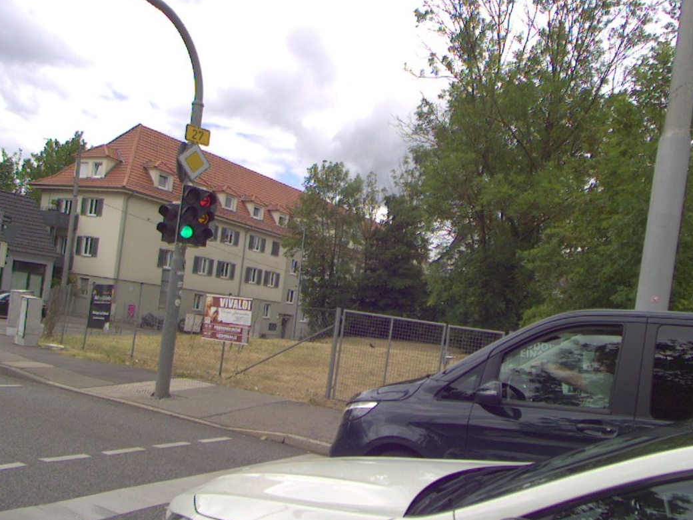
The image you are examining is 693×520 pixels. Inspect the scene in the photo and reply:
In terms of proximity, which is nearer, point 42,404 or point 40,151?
point 42,404

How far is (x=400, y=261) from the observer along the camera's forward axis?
159 feet

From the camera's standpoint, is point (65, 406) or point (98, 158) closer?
point (65, 406)

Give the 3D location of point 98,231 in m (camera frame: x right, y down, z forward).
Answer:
(-18.20, -1.96, 48.80)

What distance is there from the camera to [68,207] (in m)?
50.9

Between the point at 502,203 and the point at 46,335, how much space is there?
14.4 m

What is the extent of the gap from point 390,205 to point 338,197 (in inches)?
274

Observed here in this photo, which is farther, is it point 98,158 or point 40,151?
point 40,151

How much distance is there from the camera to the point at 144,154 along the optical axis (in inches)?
2081

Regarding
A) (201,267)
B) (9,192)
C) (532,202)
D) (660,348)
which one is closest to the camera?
(660,348)

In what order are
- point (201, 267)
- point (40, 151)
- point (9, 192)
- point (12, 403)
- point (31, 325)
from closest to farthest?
point (12, 403), point (31, 325), point (9, 192), point (201, 267), point (40, 151)

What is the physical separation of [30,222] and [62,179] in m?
8.86

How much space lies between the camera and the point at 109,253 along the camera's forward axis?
48004 mm

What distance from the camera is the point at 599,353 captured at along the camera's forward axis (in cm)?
466

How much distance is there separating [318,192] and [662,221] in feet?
113

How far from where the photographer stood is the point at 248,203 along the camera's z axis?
61.3 metres

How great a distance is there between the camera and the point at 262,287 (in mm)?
62320

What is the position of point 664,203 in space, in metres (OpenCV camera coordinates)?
(4.11, -0.70, 8.58)

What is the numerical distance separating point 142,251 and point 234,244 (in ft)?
34.5

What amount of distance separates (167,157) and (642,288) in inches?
1967

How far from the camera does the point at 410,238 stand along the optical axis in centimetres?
4490

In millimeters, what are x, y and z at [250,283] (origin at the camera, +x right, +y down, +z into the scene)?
(-8875, 2111, 60870)

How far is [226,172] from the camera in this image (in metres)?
62.5
